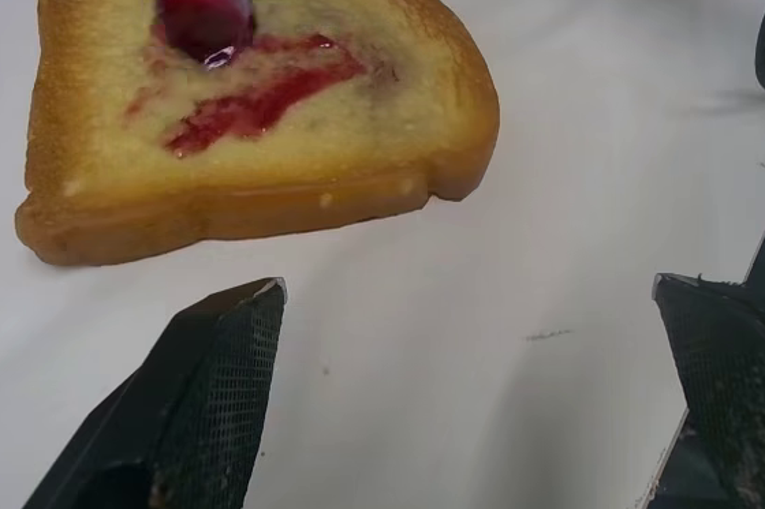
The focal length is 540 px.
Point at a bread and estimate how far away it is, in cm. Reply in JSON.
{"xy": [398, 134], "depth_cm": 16.2}
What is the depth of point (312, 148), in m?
0.151
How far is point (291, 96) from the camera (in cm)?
16.0
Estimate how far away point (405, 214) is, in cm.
16.8
